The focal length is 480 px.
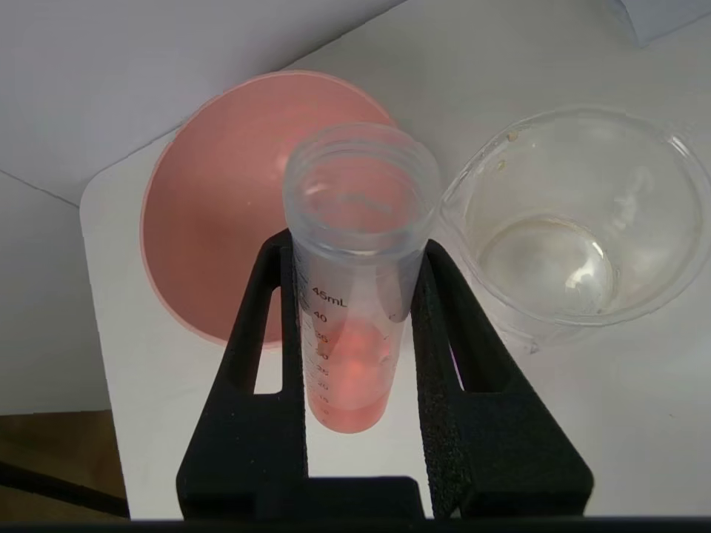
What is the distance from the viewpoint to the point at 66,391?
72.1 centimetres

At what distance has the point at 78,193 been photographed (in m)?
0.375

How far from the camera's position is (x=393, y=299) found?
0.115m

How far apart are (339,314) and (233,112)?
197 mm

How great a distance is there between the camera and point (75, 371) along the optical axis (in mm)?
670

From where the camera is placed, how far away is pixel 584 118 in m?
0.178

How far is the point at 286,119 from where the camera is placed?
0.281 m

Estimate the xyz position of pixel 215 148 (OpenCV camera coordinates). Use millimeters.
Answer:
(-85, -71, 282)

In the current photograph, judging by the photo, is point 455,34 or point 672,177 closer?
point 672,177

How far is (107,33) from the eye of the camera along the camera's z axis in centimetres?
26.7

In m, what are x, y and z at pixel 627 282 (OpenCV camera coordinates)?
(0.139, 0.008, 0.258)

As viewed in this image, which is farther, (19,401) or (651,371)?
(19,401)

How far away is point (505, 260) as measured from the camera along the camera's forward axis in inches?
10.86

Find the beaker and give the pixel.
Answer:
(584, 223)

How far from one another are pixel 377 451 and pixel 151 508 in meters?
0.156

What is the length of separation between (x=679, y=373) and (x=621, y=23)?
0.661 ft

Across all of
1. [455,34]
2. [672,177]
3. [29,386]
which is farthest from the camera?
[29,386]

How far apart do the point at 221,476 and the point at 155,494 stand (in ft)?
0.936
